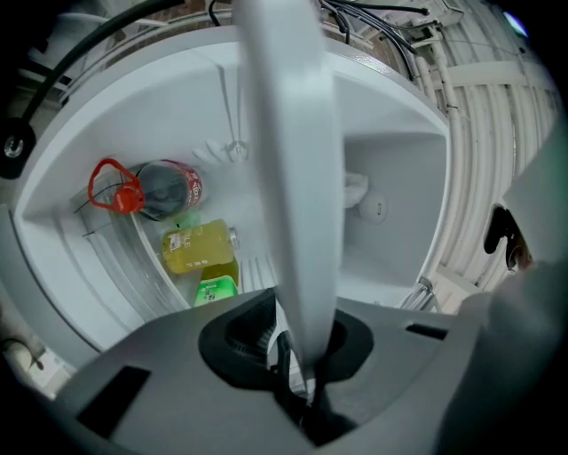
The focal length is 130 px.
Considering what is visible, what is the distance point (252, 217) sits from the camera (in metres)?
0.518

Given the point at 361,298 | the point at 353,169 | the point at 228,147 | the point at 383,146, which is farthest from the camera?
the point at 353,169

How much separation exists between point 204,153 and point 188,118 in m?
0.140

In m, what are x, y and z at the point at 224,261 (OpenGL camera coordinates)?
(-0.130, -0.076, -0.276)

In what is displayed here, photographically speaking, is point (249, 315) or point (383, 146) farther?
point (383, 146)

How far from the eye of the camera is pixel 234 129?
16.2 cm

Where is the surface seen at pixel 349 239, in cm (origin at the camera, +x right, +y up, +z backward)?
(27.6, -5.2, -53.7)

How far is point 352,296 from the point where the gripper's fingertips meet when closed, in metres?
0.358

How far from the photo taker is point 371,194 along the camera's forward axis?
37.2 centimetres

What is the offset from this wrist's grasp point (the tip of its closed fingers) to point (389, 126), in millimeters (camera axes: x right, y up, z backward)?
(162, 217, -43)

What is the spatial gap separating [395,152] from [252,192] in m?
0.475

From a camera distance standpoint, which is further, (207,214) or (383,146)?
(207,214)

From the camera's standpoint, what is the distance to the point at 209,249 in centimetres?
25.7

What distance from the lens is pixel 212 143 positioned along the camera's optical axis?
0.195 metres

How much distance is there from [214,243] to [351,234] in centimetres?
49.3

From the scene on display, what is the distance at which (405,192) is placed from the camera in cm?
28.1

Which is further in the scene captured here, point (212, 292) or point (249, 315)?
point (212, 292)

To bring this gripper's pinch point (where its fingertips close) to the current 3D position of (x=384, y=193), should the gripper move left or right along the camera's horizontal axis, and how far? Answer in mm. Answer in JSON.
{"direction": "right", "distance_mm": 292}

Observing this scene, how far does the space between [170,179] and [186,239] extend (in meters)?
0.126

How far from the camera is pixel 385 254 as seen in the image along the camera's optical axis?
1.236 feet

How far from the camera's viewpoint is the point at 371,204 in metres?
0.392

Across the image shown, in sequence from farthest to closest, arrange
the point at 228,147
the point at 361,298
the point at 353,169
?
1. the point at 353,169
2. the point at 361,298
3. the point at 228,147

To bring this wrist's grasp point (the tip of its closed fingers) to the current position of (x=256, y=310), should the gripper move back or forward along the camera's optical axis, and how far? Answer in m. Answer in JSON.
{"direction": "back", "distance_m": 0.037}

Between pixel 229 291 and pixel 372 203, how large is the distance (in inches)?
19.83

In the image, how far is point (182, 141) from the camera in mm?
158

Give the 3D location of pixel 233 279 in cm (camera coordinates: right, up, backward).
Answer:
(-15.4, -15.9, -37.9)

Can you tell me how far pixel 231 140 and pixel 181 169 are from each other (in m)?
0.123
